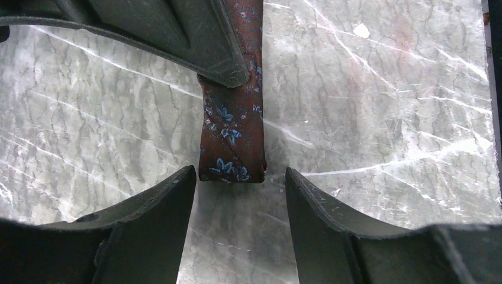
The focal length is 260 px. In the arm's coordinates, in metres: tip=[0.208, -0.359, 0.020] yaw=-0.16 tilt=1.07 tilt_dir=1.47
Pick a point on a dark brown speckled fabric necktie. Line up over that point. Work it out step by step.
Dark brown speckled fabric necktie: at (232, 163)
Spot straight below the gripper: (239, 173)
Gap right in the image ≈ -0.001 m
Gap up in the image ≈ 0.005 m
Image right, in the arm's axes = (cos(yaw), sin(yaw)) = (cos(-0.16), sin(-0.16)) = (0.987, -0.159)
Image up, in the arm's axes = (-sin(yaw), cos(yaw)) = (0.159, 0.987)
Move = gap right × image right + gap up × image up = -0.001 × (0.987, -0.159) + 0.005 × (0.159, 0.987) = (0.000, 0.005) m
Target = tip + move = (0.208, -0.359) + (0.000, 0.005) = (0.208, -0.354) m
Distance to move = √(0.000² + 0.005²) = 0.005 m
Lined up already (within 0.02 m)? 0.005 < 0.02, so yes
